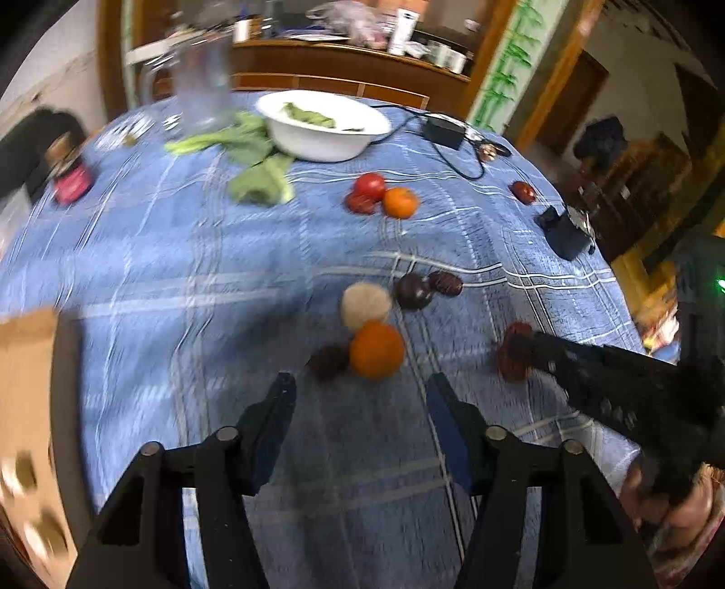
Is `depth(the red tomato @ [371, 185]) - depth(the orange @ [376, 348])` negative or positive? positive
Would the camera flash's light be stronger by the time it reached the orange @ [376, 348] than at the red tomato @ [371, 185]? yes
